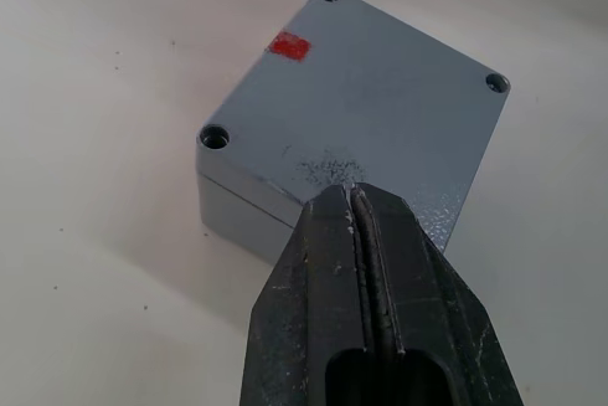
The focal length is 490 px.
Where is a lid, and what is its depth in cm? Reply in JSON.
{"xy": [376, 103], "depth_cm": 14.5}
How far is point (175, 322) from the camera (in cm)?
15.9
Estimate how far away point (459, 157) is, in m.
0.14
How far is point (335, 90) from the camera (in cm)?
14.5
